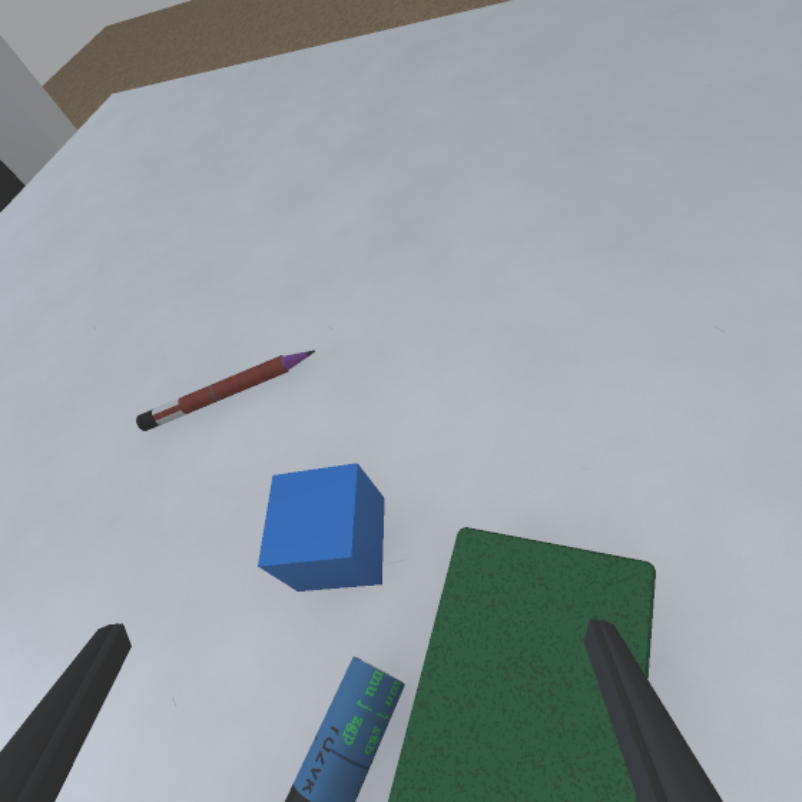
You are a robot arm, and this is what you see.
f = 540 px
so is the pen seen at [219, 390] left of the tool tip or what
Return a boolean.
True
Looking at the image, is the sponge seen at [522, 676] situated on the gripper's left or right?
Right
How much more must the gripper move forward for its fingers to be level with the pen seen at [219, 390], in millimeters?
Around 200 mm
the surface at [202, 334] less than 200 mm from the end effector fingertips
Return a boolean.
False
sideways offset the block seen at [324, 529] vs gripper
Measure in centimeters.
2.0 cm to the left
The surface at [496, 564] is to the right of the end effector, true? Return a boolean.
True
